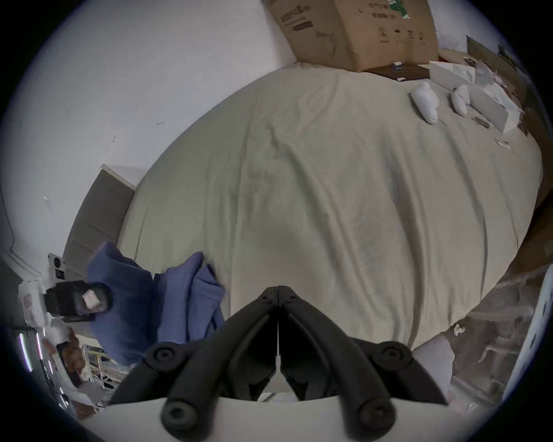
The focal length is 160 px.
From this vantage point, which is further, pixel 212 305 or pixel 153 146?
pixel 153 146

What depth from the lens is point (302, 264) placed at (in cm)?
17.6

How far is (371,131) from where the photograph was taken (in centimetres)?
20.9

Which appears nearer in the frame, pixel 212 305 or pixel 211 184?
pixel 212 305

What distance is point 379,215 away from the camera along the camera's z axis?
0.518 feet

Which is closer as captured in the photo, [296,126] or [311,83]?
[296,126]

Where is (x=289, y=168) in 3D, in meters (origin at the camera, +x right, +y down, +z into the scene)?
(0.020, -0.082, 0.247)

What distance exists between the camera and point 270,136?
0.314 meters

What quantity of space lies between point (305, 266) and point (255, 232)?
0.086m

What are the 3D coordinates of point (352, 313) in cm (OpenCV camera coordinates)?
(7.4, 8.9, 13.0)

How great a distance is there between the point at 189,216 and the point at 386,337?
0.383 meters

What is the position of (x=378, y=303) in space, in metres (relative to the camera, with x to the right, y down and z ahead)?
(0.096, 0.078, 0.123)

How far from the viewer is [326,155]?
0.745ft

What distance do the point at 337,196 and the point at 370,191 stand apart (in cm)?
4.2

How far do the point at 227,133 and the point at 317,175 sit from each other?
13.94 inches

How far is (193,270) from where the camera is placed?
0.234 metres

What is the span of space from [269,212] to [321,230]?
0.079 meters

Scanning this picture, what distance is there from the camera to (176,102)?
693 mm

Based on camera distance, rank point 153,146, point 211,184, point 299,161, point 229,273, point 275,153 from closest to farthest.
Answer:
point 229,273
point 299,161
point 275,153
point 211,184
point 153,146

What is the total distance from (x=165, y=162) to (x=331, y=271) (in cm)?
92.0

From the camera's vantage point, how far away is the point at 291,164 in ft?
0.821

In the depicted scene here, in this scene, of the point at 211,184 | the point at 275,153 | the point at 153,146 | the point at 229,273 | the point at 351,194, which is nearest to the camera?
the point at 351,194

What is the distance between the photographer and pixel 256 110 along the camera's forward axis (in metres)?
0.431
